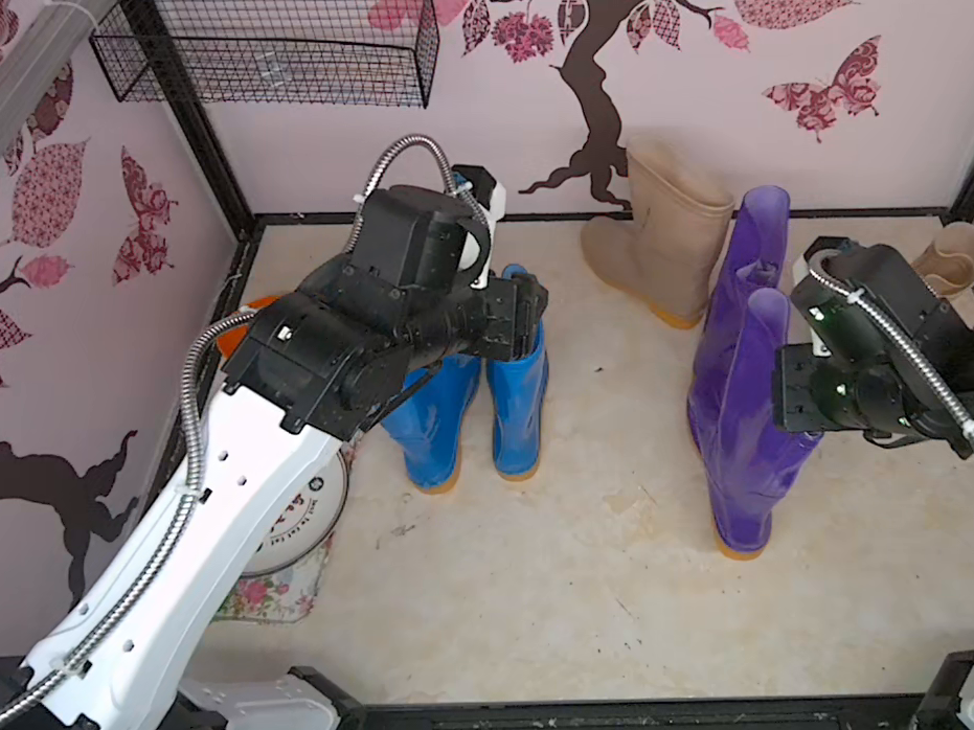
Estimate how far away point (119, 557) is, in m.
0.399
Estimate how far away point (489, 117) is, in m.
1.145
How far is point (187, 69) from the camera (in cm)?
105.9
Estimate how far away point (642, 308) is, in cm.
110.5
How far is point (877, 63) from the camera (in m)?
1.088
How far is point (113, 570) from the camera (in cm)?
39.7
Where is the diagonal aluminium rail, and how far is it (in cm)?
(19, 91), 72.5 cm
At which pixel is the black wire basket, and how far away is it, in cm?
(258, 46), 123.6 cm
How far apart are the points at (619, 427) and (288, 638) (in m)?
0.449
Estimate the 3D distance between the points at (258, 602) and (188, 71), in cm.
71.1
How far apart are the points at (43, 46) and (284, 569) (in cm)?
60.4
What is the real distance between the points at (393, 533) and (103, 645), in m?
0.531
